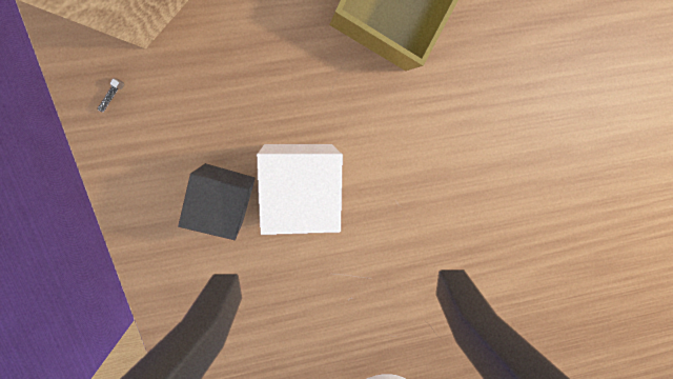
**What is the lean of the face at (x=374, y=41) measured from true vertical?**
1°

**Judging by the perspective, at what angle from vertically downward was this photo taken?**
17°

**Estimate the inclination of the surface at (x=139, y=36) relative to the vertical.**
0°

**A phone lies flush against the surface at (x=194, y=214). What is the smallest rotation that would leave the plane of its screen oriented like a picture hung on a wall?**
90°

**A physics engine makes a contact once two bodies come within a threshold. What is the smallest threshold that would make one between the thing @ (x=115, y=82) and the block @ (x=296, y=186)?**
4 inches

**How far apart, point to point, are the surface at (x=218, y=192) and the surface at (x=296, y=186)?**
2 inches

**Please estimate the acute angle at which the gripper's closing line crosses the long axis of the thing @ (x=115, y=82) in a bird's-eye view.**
51°

